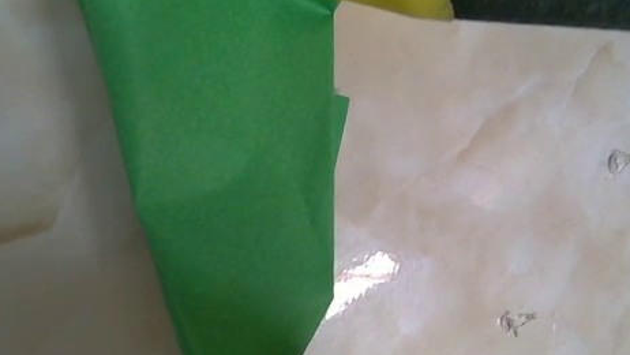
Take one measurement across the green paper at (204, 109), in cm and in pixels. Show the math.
Actual span ≈ 3.7 cm
Edges: (119, 133), (332, 73)
Span in the image = sqrt((332 - 119)^2 + (133 - 73)^2) = 221 px
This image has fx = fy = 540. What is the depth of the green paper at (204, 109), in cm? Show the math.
Distance from the camera = focal length * actual span / span in the image = 540 * 3.7 / 221 = 9.0 cm
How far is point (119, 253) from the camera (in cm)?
8.5
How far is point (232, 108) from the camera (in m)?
0.085
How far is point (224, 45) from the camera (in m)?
0.083
